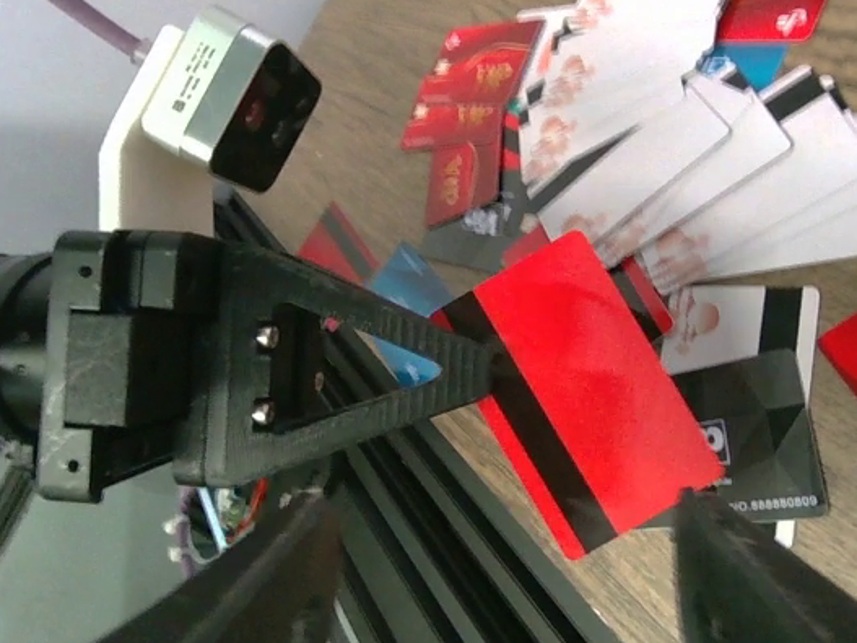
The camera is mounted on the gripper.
From the image, estimate how long the white VIP card near (x=599, y=189) really is.
(A) 85 millimeters
(B) 55 millimeters
(C) 132 millimeters
A
At what distance from the camera does the white VIP card near (x=599, y=189) appear?
(A) 278 millimeters
(B) 500 millimeters
A
